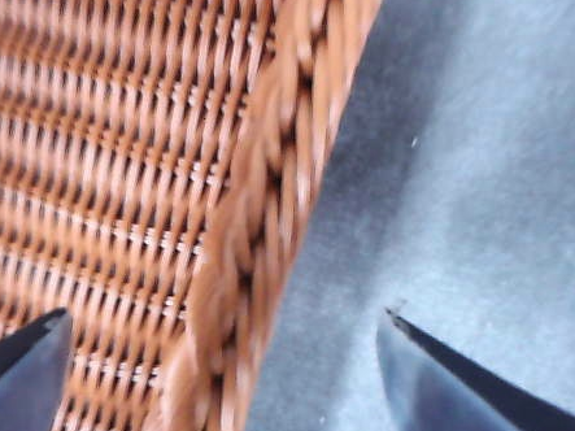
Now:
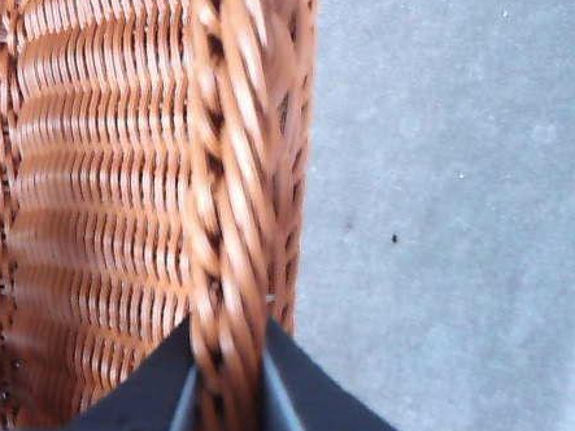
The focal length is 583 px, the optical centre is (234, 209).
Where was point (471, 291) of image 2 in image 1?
out of view
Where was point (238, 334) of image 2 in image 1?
moved
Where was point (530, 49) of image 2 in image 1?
[449, 216]
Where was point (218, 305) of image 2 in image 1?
moved
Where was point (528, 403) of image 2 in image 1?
out of view
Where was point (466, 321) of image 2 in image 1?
out of view
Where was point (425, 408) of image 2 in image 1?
out of view
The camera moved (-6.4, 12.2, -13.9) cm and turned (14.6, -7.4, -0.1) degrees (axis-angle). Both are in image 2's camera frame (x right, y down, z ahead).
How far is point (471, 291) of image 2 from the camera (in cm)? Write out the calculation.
In image 1: out of view, so can't triangulate
Depth by eye: about 28.0 cm
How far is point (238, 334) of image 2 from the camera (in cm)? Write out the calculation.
In image 1: it moved, so can't triangulate
Depth by eye: about 10.5 cm
